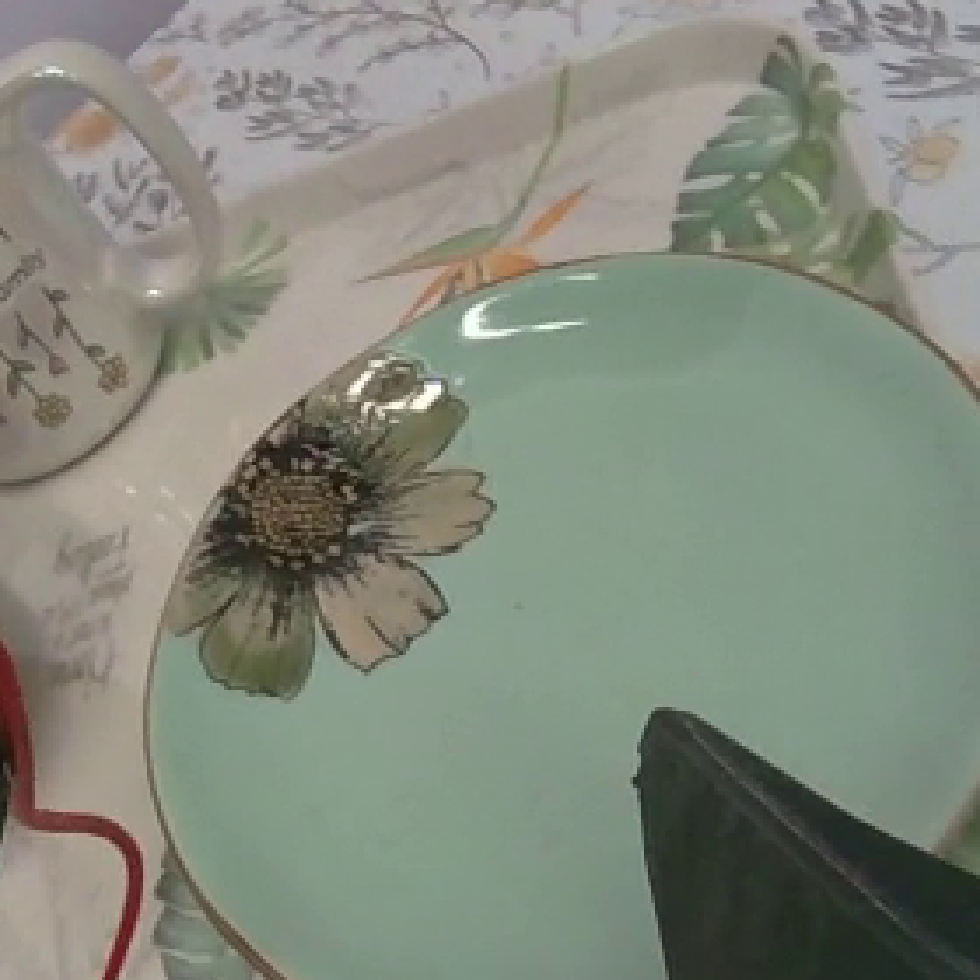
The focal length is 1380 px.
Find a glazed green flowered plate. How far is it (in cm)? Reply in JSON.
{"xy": [621, 488], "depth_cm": 32.5}
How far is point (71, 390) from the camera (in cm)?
41.8
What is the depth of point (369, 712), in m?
0.321
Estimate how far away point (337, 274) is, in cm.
43.7
